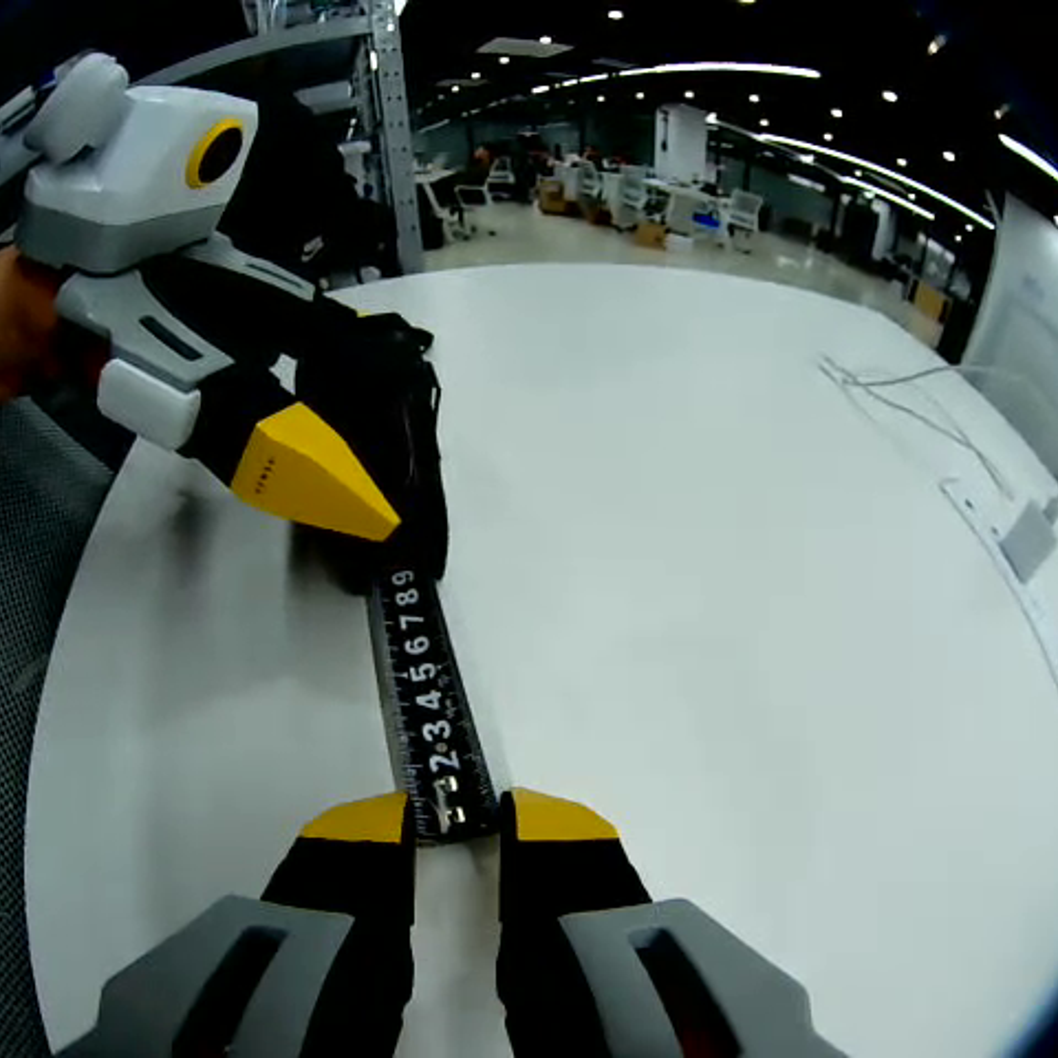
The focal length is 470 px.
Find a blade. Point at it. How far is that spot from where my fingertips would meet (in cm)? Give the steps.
Where the fingertips would meet: pixel (475, 773), depth ≈ 12.5 cm
Blade: pixel (422, 695), depth ≈ 12.4 cm
Ahead = object depth − fingertip depth = 12.4 − 12.5 = -0.1 cm
Right of the fingertips ≈ -1.5 cm
Down from the fingertips ≈ -2.5 cm
Total distance = √(ahead² + right² + down²) = √((-0.1)² + (-1.5)² + (-2.5)²) = 2.9 cm
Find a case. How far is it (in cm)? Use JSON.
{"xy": [391, 422], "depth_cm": 14.8}
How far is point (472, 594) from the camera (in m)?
0.169
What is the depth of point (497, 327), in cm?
32.6
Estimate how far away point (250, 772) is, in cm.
12.9
